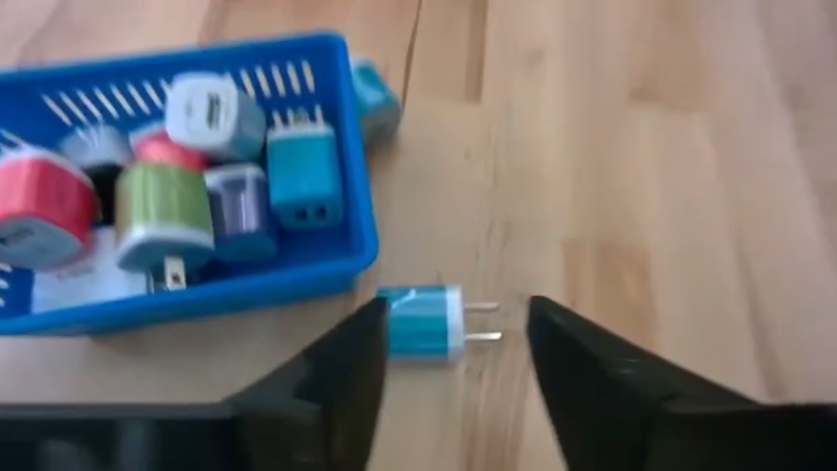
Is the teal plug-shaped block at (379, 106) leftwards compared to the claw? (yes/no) yes
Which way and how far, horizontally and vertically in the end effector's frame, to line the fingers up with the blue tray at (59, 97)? The in-plane displacement from the gripper axis to the blue tray at (59, 97) amounts to 168 millimetres left and 51 millimetres up.
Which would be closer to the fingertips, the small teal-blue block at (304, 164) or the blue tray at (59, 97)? It's the small teal-blue block.
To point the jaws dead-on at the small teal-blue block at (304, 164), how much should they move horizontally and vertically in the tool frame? It's 64 millimetres left and 22 millimetres up in the gripper's frame.
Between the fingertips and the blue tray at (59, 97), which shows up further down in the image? The fingertips are further down in the image.
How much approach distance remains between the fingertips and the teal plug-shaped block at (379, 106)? 125 millimetres forward.
